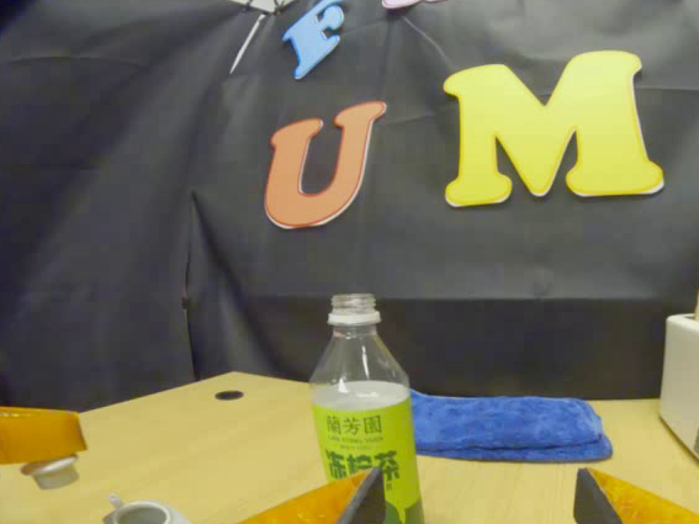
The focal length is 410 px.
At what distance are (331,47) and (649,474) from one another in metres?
1.243

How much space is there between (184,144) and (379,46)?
27.72 inches

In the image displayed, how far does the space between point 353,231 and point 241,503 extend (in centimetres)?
59.7

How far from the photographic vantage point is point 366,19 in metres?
0.936

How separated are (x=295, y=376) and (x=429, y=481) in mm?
581

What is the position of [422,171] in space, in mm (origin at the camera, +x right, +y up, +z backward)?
(127, 191, -721)

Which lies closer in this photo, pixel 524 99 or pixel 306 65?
pixel 524 99

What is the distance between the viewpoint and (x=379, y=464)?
8.06 inches

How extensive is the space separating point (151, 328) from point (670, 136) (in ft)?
4.279

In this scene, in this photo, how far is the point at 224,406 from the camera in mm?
676

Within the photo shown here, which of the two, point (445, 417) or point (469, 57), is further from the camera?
point (469, 57)

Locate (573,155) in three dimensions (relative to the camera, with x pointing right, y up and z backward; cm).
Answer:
(33.9, 20.3, -54.2)

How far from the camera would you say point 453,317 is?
2.091ft

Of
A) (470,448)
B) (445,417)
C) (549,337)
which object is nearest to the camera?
(470,448)

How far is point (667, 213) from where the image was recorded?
433mm

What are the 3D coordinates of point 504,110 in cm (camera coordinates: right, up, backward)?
(25.3, 31.6, -63.0)

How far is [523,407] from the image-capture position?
1.499ft

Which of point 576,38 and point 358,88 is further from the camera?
point 358,88

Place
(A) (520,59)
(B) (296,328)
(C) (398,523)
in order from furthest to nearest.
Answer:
(B) (296,328) > (A) (520,59) > (C) (398,523)

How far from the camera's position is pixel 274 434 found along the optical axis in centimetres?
52.6

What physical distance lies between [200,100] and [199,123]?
0.351 feet

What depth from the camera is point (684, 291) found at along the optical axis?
16.01 inches

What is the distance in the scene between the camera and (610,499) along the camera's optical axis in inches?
3.33
